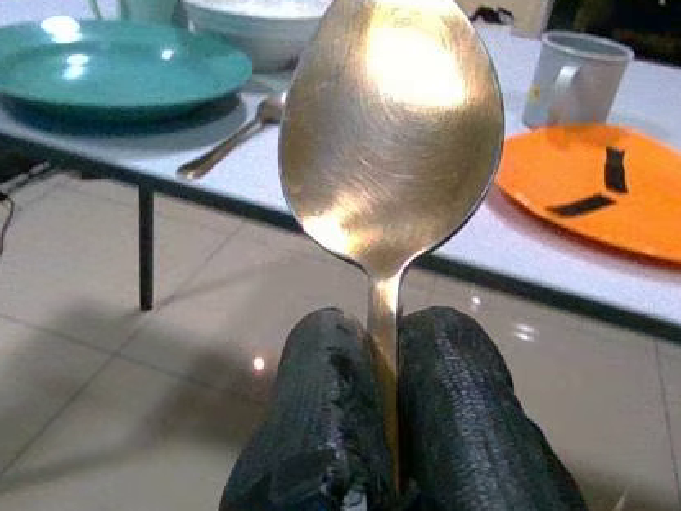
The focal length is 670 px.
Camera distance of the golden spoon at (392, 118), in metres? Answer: 0.120 m.
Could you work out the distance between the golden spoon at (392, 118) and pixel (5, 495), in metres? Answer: 1.020 m.
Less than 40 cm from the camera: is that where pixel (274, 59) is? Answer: No.
